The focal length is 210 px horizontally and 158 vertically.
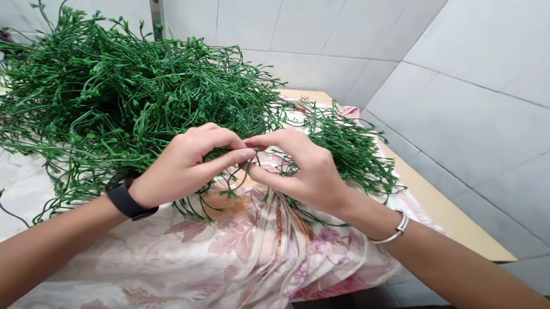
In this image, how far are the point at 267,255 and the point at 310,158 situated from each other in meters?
0.139

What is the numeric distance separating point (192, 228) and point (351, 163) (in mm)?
230

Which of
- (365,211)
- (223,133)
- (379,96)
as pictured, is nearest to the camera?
(223,133)

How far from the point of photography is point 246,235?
227 mm

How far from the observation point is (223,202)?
0.255 meters

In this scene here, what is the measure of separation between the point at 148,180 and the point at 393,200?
1.052 feet

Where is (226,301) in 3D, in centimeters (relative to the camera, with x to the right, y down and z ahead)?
(-6.7, 26.6, 28.7)

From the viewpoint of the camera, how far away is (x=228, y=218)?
0.780 feet

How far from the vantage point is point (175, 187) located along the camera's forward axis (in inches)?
6.15

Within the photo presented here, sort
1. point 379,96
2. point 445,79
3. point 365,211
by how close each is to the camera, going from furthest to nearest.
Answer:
1. point 379,96
2. point 445,79
3. point 365,211

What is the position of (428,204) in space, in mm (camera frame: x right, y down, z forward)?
(207, 92, 362)

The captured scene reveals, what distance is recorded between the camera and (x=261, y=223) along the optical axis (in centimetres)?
24.7

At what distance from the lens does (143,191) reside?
5.99 inches

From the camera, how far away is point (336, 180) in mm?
214

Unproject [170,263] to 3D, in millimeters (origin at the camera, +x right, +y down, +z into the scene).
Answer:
(-104, 147, 198)

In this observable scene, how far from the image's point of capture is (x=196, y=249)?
20.4cm

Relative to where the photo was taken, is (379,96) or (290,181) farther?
(379,96)

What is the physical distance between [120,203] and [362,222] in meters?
0.213

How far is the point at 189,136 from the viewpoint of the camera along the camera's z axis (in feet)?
0.550

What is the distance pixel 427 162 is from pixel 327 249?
0.520 metres

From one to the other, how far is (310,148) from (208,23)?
56.7 cm

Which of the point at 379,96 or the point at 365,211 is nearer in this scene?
the point at 365,211
